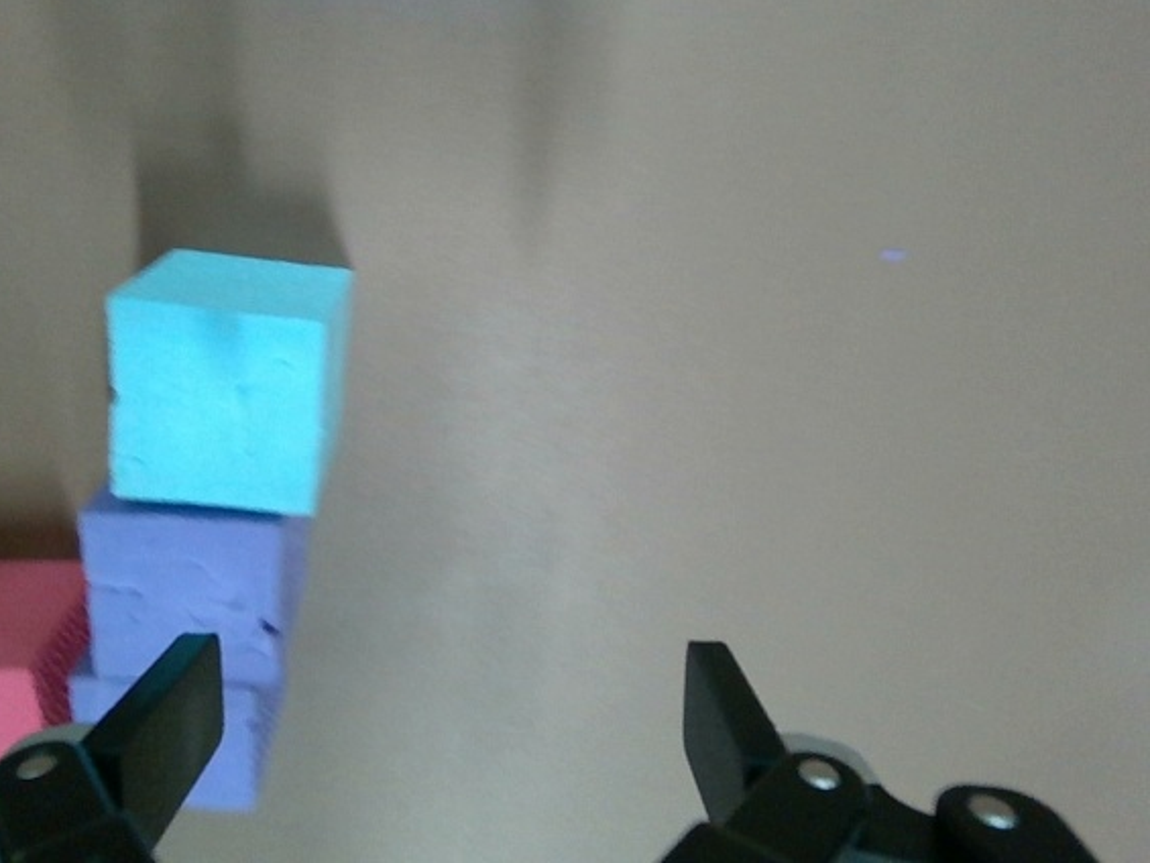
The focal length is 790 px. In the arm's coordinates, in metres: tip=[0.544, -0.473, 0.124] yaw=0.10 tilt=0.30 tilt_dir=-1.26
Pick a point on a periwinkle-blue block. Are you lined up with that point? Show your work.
Periwinkle-blue block: pixel (228, 782)
Spot straight below the gripper: (451, 417)
Error right in the image ≈ -0.081 m
Error up in the image ≈ -0.101 m
Image right, in the arm's axes = (cos(yaw), sin(yaw)) = (cos(0.10), sin(0.10)) = (0.995, 0.100)
Image up, in the arm's axes = (-sin(yaw), cos(yaw)) = (-0.100, 0.995)
Move = error right × image right + error up × image up = -0.081 × (0.995, 0.100) + (-0.101) × (-0.100, 0.995) = (-0.070, -0.109) m
Target = tip + move = (0.544, -0.473) + (-0.070, -0.109) = (0.474, -0.582) m
Distance to move = √((-0.070)² + (-0.109)²) = 0.130 m
Lined up (within 0.02 m)? 0.130 ≥ 0.02, so no
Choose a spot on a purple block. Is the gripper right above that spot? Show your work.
Purple block: pixel (169, 568)
Spot straight below the gripper: (451, 417)
Error right in the image ≈ -0.084 m
Error up in the image ≈ -0.015 m
Image right, in the arm's axes = (cos(yaw), sin(yaw)) = (cos(0.10), sin(0.10)) = (0.995, 0.100)
Image up, in the arm's axes = (-sin(yaw), cos(yaw)) = (-0.100, 0.995)
Move = error right × image right + error up × image up = -0.084 × (0.995, 0.100) + (-0.015) × (-0.100, 0.995) = (-0.082, -0.023) m
Target = tip + move = (0.544, -0.473) + (-0.082, -0.023) = (0.462, -0.496) m
Distance to move = √((-0.082)² + (-0.023)²) = 0.085 m
Lined up (within 0.02 m)? 0.085 ≥ 0.02, so no
